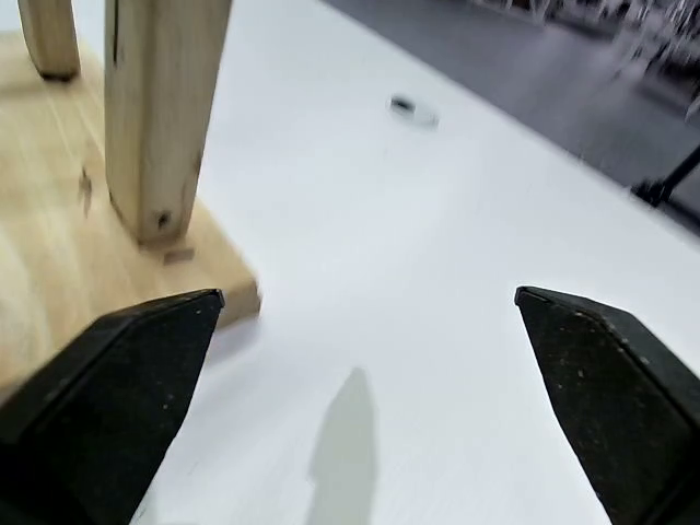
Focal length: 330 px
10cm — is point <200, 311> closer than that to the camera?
yes
